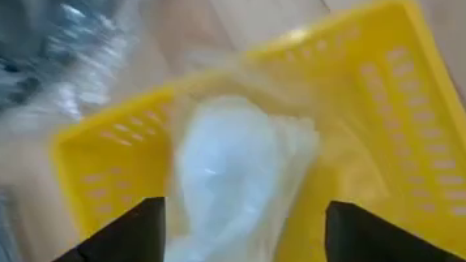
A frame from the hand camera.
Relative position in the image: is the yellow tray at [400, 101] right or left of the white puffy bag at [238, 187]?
right
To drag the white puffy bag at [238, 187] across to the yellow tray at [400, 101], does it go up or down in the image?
up
